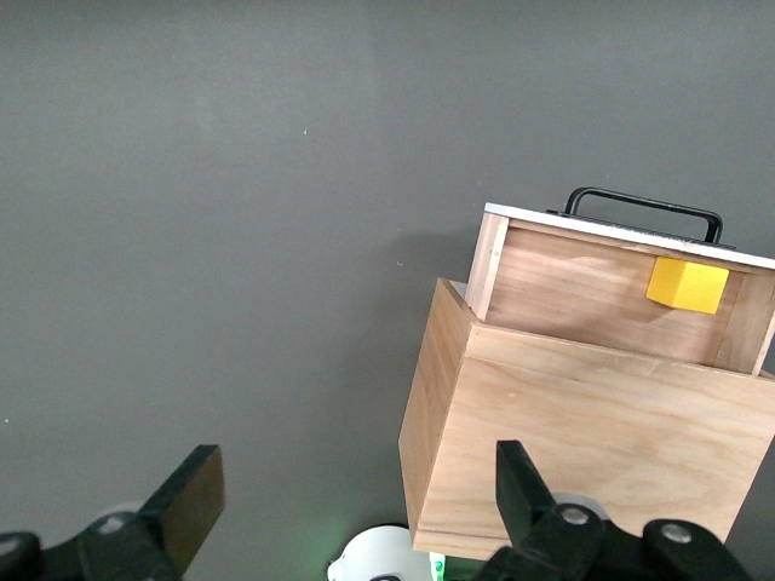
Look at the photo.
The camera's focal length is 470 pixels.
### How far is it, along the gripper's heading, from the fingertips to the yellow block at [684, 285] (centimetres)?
That'd be 30.9 cm.

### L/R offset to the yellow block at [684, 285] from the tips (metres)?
Around 0.304 m to the right.

